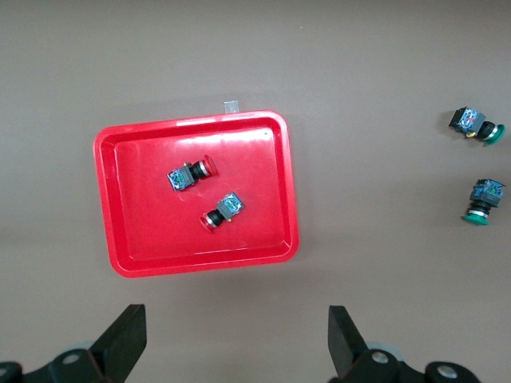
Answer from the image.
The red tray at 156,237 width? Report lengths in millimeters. Something like 332 mm.
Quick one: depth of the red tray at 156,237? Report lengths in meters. The red tray at 156,237 sits about 0.565 m away.
